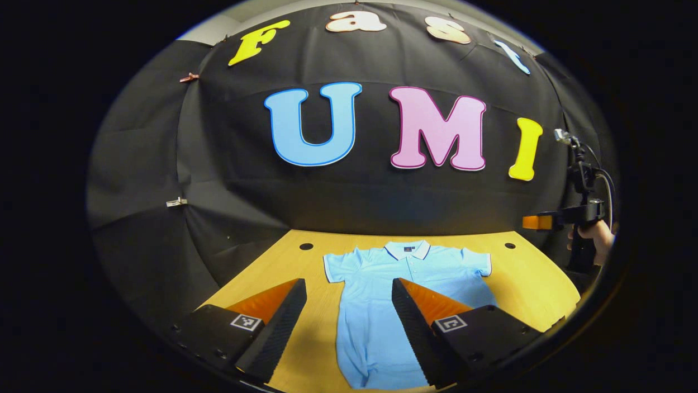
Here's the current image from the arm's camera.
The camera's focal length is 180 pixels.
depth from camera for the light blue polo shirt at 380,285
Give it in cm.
It's about 40.9 centimeters away.
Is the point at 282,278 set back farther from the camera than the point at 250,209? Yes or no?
No
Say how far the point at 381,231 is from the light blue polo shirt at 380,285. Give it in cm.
approx 28.9 centimeters
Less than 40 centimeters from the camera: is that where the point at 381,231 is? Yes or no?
No
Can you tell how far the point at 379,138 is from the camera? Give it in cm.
51.9 centimeters from the camera.
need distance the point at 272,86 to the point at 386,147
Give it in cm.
48.1 centimeters or so.
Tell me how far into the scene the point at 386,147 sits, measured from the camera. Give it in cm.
52.7 centimeters.
